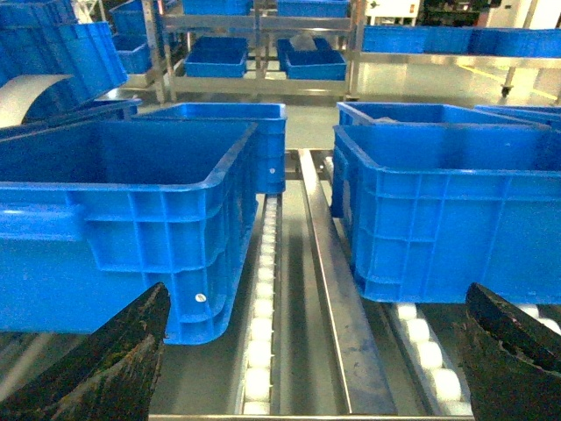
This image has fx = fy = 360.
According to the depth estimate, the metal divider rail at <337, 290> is 15.8 in from the camera.
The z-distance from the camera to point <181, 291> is 12.8 in.
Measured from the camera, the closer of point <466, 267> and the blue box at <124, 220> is the blue box at <124, 220>.
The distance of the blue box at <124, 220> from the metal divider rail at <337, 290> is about 9.3 in.
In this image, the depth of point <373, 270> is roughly 15.9 in.
